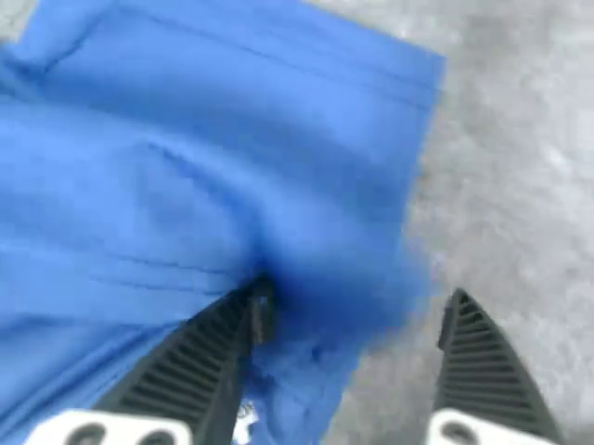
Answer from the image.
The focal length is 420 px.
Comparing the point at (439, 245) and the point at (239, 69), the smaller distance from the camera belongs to the point at (239, 69).
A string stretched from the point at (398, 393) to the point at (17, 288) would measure 13 cm.
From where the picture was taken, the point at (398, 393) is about 15 cm away.
